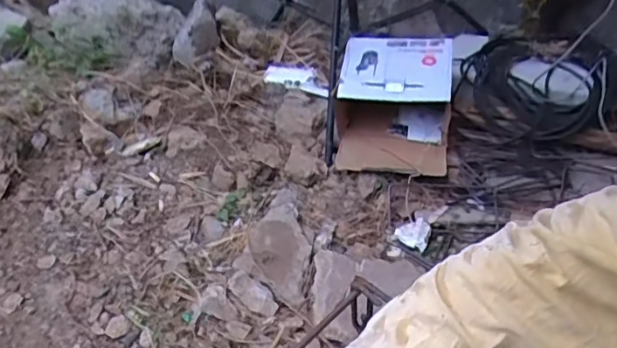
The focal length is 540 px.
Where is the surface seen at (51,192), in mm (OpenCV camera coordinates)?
(-499, 37, 1053)

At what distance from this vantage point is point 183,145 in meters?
1.123

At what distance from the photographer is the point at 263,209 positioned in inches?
39.91

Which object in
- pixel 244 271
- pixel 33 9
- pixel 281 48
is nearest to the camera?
pixel 244 271

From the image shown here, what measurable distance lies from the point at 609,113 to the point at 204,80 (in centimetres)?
90.1

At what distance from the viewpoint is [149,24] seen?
140.5cm

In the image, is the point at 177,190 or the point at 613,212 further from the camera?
the point at 177,190

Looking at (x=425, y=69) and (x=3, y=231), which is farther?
(x=425, y=69)

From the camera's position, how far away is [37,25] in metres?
1.620

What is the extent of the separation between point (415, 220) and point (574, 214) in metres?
0.674

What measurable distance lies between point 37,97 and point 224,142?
0.427 metres

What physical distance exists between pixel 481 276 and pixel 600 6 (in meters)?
1.586

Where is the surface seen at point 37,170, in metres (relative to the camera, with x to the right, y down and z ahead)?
(-0.540, -0.008, 1.078)

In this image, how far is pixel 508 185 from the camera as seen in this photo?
3.410 feet

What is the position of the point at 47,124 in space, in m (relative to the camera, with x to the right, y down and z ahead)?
(-0.540, -0.102, 1.122)

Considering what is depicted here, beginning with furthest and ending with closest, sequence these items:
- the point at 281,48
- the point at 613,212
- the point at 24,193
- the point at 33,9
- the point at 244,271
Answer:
the point at 33,9, the point at 281,48, the point at 24,193, the point at 244,271, the point at 613,212

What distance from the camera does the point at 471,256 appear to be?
33.2cm

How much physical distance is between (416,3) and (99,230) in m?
0.960

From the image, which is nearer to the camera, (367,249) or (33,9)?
(367,249)

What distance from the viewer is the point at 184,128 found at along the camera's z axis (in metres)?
1.146

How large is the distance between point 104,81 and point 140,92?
11.2 centimetres

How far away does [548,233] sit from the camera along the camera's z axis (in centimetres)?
30.0

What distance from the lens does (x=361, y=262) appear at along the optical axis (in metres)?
0.880
